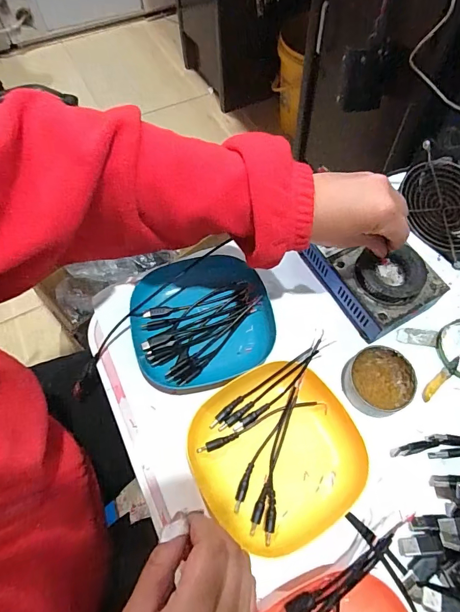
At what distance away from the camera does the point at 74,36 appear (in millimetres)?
1551

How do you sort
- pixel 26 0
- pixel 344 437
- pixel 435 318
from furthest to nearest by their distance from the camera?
pixel 26 0
pixel 435 318
pixel 344 437

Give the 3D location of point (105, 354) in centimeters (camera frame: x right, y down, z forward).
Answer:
(-12.5, 4.7, 41.3)

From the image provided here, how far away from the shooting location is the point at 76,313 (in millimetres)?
919

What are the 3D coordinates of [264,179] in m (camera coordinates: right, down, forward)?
(0.029, -0.103, 0.308)

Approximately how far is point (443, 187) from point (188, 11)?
1710 millimetres

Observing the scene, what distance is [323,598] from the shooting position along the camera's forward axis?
302mm

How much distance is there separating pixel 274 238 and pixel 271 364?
0.13m

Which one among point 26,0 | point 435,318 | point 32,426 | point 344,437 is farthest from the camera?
point 26,0

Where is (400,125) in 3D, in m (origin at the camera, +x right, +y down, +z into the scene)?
(0.304, -0.323, 0.660)

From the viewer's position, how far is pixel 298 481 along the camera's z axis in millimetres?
360

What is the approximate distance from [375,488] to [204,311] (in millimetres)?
236

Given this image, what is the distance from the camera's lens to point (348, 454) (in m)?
0.36

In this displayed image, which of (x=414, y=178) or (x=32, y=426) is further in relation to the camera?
(x=414, y=178)

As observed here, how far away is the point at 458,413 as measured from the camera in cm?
37.9

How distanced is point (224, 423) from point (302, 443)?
0.07 metres

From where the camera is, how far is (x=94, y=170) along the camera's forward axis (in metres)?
0.28

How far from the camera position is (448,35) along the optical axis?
19.16 inches

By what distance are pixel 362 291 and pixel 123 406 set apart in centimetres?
26.3

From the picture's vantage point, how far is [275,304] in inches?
17.23

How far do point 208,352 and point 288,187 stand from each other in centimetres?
19.0

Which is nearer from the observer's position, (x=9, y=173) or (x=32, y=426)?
(x=9, y=173)
